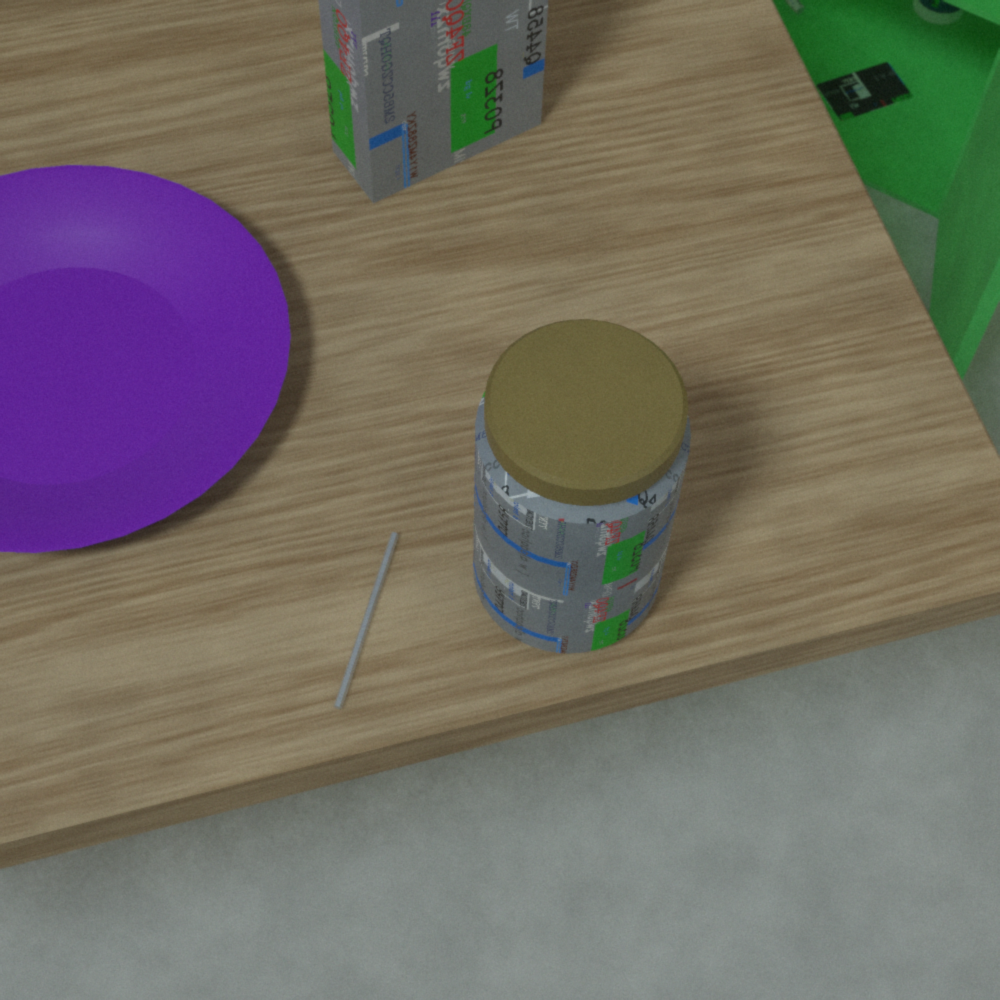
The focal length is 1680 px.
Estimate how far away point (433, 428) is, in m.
0.731
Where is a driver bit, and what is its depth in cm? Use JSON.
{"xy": [365, 621], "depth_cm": 68.0}
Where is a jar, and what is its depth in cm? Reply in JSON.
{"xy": [577, 483], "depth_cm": 56.5}
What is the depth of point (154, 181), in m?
0.766
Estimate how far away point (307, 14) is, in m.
0.854
